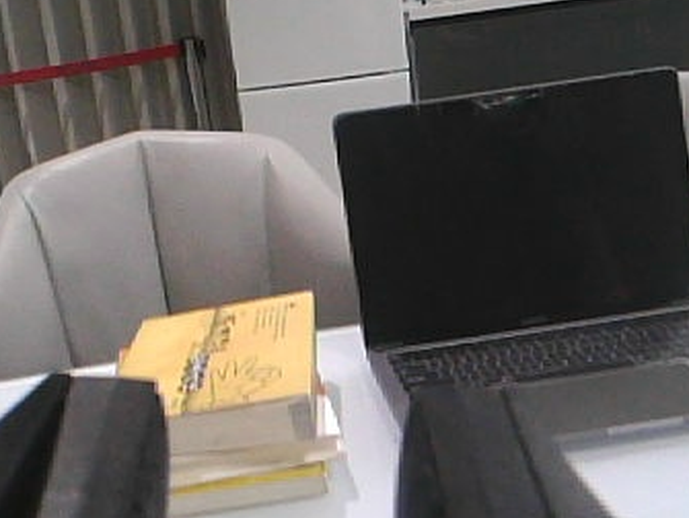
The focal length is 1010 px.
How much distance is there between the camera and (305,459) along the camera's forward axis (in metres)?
0.657

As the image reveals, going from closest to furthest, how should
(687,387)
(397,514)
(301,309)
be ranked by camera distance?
(397,514) < (687,387) < (301,309)

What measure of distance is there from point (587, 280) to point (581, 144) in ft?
0.381

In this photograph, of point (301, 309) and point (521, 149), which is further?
point (521, 149)

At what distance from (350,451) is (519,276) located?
24.7 cm

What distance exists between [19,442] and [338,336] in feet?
2.754

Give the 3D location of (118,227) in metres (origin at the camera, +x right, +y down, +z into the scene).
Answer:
(-0.268, -0.038, 1.183)

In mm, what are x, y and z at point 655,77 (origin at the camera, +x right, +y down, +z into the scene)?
(263, -155, 871)

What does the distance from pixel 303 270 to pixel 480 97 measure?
384 mm

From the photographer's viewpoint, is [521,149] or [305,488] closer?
[305,488]

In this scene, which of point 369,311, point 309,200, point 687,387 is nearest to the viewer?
point 687,387

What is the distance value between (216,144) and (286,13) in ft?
7.080

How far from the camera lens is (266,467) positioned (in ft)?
2.145

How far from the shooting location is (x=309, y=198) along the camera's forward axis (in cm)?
118.5

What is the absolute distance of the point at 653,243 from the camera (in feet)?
2.901

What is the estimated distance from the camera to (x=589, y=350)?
31.99 inches

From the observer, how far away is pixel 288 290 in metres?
1.175

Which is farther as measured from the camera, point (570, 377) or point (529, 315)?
point (529, 315)

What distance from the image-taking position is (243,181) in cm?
120.2

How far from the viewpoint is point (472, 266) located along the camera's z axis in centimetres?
86.4

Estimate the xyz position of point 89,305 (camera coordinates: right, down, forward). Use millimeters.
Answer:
(-295, 54, 1158)

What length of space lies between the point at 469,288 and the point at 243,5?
8.492 feet

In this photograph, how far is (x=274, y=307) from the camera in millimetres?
812
